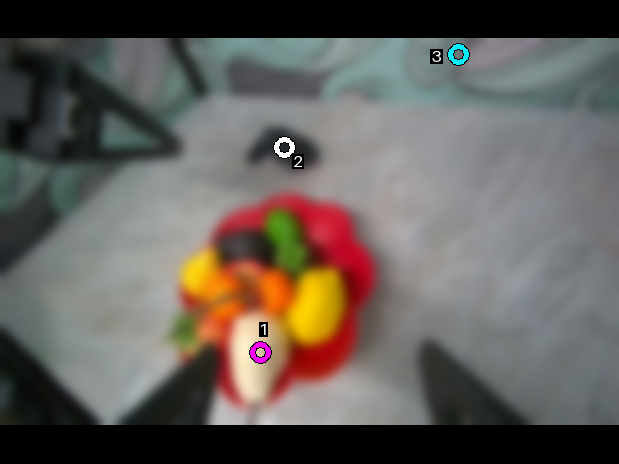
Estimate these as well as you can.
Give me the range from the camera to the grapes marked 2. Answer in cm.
42.5 centimeters.
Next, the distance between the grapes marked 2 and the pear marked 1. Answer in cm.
33.8 centimeters.
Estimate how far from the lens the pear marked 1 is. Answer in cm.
20.9 centimeters.
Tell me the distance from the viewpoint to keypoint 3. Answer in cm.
44.7 centimeters.
